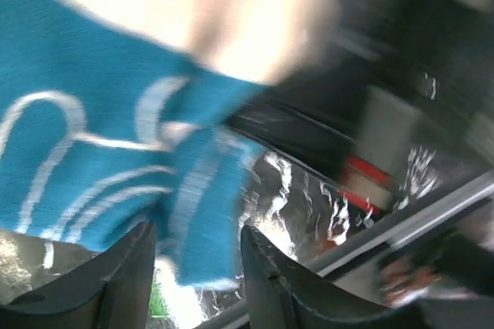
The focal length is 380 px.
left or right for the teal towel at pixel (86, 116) Left.
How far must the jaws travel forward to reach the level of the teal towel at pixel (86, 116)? 9.4 cm.
